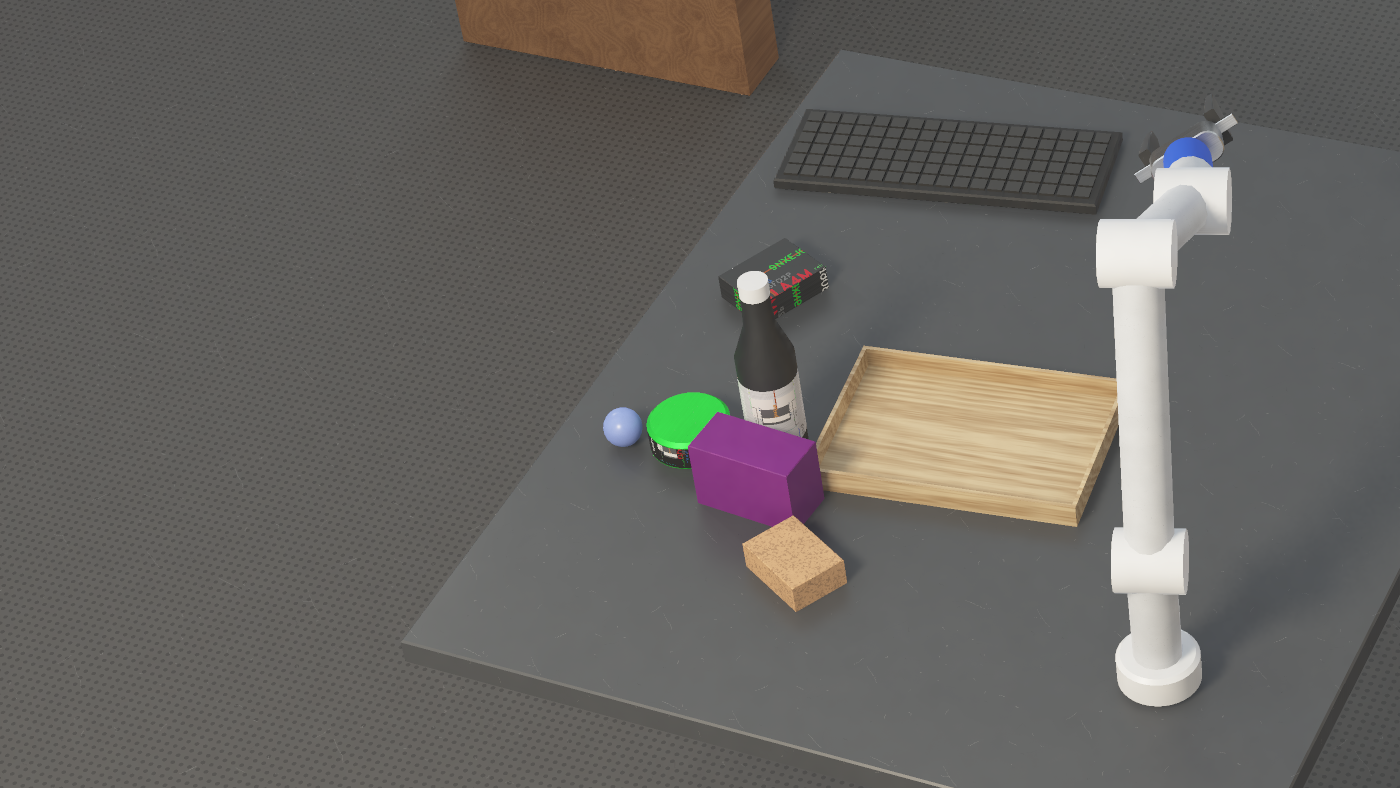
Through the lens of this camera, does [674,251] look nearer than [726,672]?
No

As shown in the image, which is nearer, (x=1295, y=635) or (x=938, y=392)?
(x=1295, y=635)

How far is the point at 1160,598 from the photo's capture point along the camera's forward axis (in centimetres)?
347.9

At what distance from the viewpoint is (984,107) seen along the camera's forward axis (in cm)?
427.5

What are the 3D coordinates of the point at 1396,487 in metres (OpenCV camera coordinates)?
(0.670, 0.090, 3.727)

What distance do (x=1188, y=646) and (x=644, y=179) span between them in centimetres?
214.6

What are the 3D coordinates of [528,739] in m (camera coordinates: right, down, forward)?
(-0.210, 0.423, 4.737)

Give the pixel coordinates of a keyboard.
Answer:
(950, 161)

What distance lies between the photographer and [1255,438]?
12.489 ft

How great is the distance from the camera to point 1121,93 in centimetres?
556.4

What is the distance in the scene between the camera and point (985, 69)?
565.2 centimetres

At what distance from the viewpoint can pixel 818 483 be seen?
3.804 metres

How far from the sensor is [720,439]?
149.43 inches

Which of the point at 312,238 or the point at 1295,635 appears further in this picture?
the point at 312,238

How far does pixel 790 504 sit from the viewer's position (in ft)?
12.352

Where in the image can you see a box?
(794, 563)

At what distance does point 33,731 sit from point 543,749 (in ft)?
2.175

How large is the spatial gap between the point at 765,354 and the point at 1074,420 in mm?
331

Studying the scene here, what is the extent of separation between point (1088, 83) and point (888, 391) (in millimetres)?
1761
